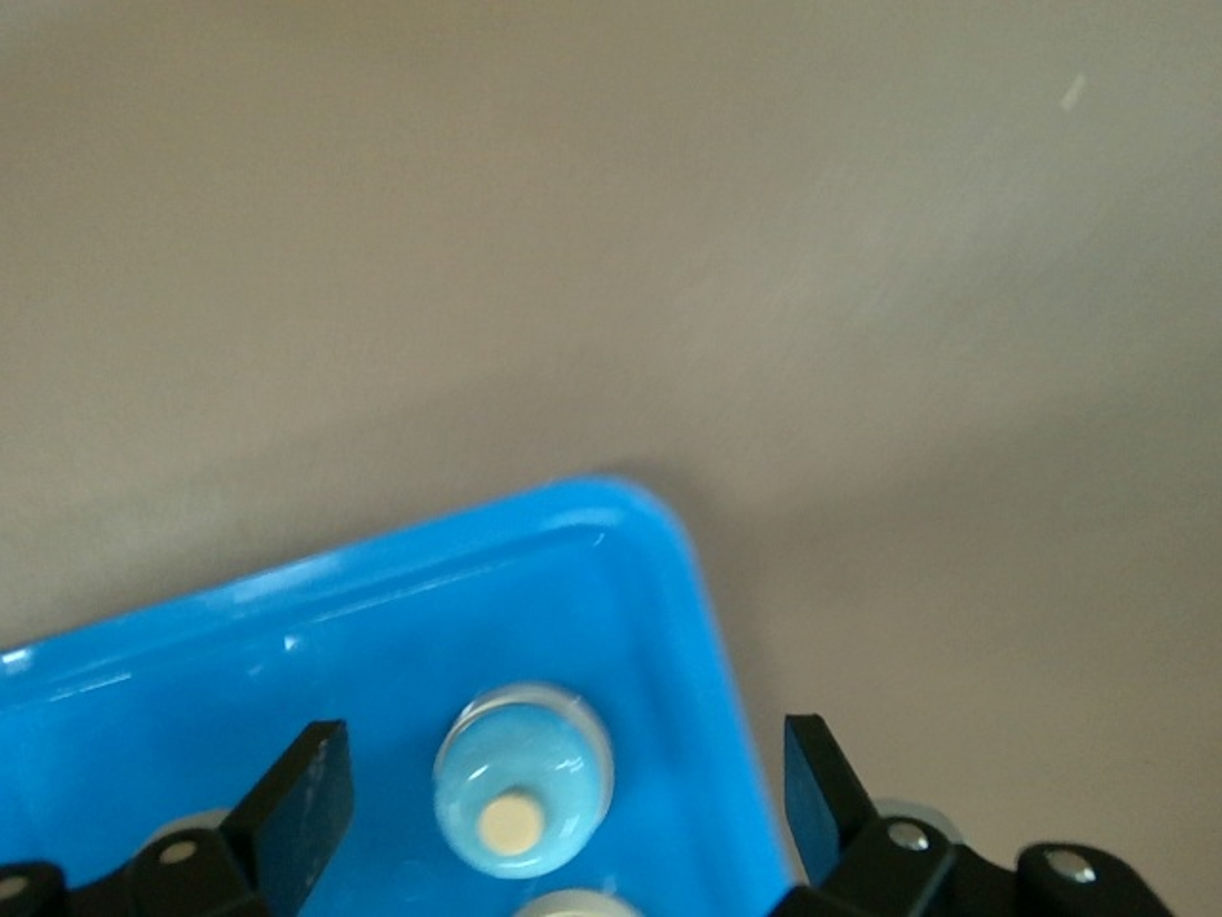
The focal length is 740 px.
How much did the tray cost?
The photo can't show what the tray cost, so I can't tell.
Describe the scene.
A glossy blue tray with a rounded corner sits on a plain beige-grey surface. Inside it is a round, light blue object with a cream-coloured knob or tip, and other pale rounded objects are partly visible near the bottom edge. Two black gripper jaws reach in from the lower left and lower right.
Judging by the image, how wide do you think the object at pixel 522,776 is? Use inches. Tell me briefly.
roughly 2.5 inches
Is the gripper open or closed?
The gripper is open, with its two jaws spread well apart.
